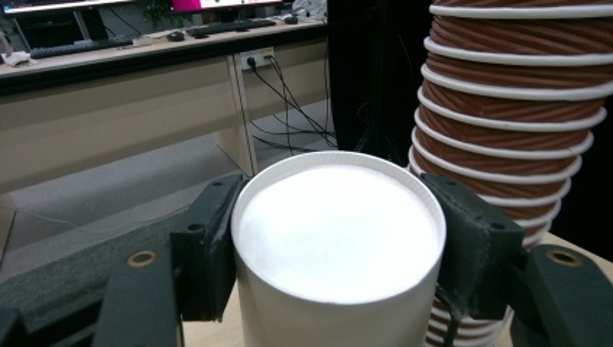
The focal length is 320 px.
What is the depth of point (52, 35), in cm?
141.4
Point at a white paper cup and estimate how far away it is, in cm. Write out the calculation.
Location: (339, 219)
Endpoints: (236, 248), (441, 248)
Span in the image = 441 - 236 = 205 px
Actual span ≈ 4.9 cm
Distance from the camera = focal length * actual span / span in the image = 320 * 4.9 / 205 = 7.6 cm
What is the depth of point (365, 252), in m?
0.076
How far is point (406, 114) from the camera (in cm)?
136.2
